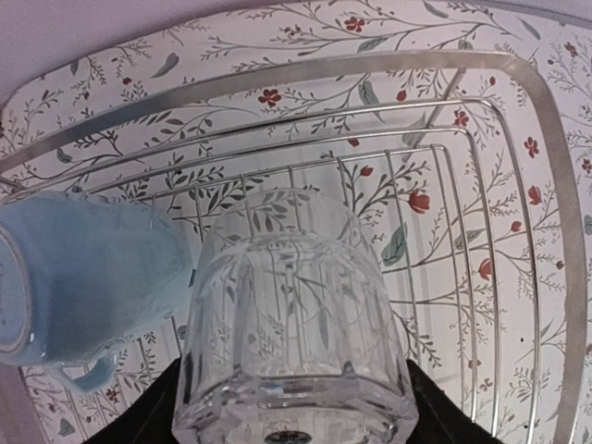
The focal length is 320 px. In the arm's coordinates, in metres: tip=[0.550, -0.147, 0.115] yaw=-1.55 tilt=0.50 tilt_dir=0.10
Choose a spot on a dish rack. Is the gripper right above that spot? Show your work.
Dish rack: at (290, 173)
Going straight down, the gripper lands at: (302, 304)
Error right in the picture ≈ -0.006 m
Error up in the picture ≈ 0.088 m
Picture right, in the arm's axes = (cos(yaw), sin(yaw)) = (cos(-1.55), sin(-1.55)) = (0.021, -1.000)
Picture up, in the arm's axes = (-sin(yaw), cos(yaw)) = (1.000, 0.021)
Move = error right * picture right + error up * picture up = -0.006 * (0.021, -1.000) + 0.088 * (1.000, 0.021) = (0.088, 0.008) m
Target = tip + move = (0.550, -0.147) + (0.088, 0.008) = (0.638, -0.139) m
Length of the move = sqrt(0.088^2 + 0.008^2) = 0.088 m
Lined up (within 0.02 m)? 0.088 >= 0.02, so no
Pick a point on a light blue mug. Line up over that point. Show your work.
Light blue mug: at (95, 267)
Going straight down, the gripper lands at: (302, 304)
Error right in the picture ≈ -0.072 m
Error up in the picture ≈ 0.035 m
Picture right, in the arm's axes = (cos(yaw), sin(yaw)) = (cos(-1.55), sin(-1.55)) = (0.021, -1.000)
Picture up, in the arm's axes = (-sin(yaw), cos(yaw)) = (1.000, 0.021)
Move = error right * picture right + error up * picture up = -0.072 * (0.021, -1.000) + 0.035 * (1.000, 0.021) = (0.033, 0.073) m
Target = tip + move = (0.550, -0.147) + (0.033, 0.073) = (0.583, -0.074) m
Length of the move = sqrt(0.033^2 + 0.073^2) = 0.080 m
Lined up already (within 0.02 m)? 0.080 >= 0.02, so no
